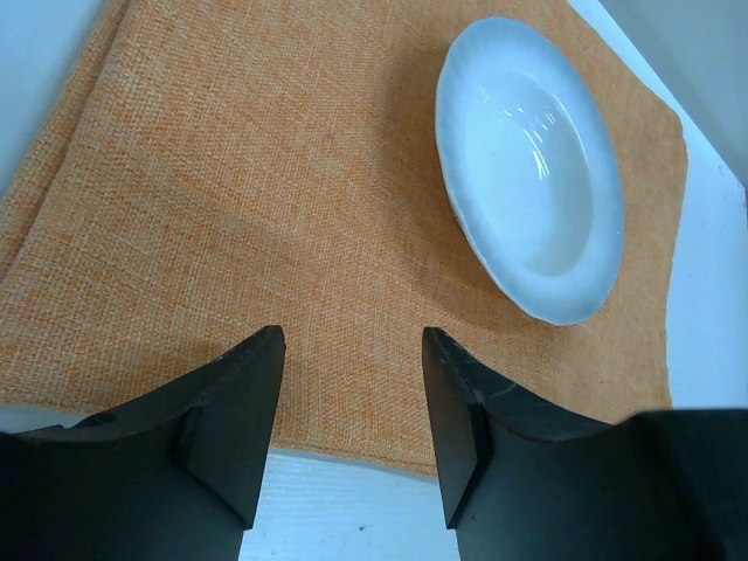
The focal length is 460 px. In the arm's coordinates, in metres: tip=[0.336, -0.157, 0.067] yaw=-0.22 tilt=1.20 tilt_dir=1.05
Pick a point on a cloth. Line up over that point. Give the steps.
Cloth: at (229, 175)
Going straight down, the gripper lands at: (291, 346)
Error right in the picture: about -0.031 m
Error up in the picture: about 0.068 m
Picture right, in the arm's axes = (cos(yaw), sin(yaw)) = (cos(-0.22), sin(-0.22)) = (0.976, -0.218)
Picture up, in the arm's axes = (-sin(yaw), cos(yaw)) = (0.218, 0.976)
Move = error right * picture right + error up * picture up = -0.031 * (0.976, -0.218) + 0.068 * (0.218, 0.976) = (-0.015, 0.073) m
Goal = tip + move = (0.336, -0.157) + (-0.015, 0.073) = (0.321, -0.084) m
Length of the move = sqrt((-0.015)^2 + 0.073^2) = 0.075 m
Already lined up (within 0.02 m)? 0.075 >= 0.02, so no
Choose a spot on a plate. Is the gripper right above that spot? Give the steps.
Plate: at (523, 140)
Going straight down, the gripper lands at: (291, 346)
Error right in the picture: about 0.158 m
Error up in the picture: about 0.141 m
Picture right, in the arm's axes = (cos(yaw), sin(yaw)) = (cos(-0.22), sin(-0.22)) = (0.976, -0.218)
Picture up, in the arm's axes = (-sin(yaw), cos(yaw)) = (0.218, 0.976)
Move = error right * picture right + error up * picture up = 0.158 * (0.976, -0.218) + 0.141 * (0.218, 0.976) = (0.185, 0.103) m
Goal = tip + move = (0.336, -0.157) + (0.185, 0.103) = (0.521, -0.054) m
Length of the move = sqrt(0.185^2 + 0.103^2) = 0.212 m
Lined up (within 0.02 m)? 0.212 >= 0.02, so no
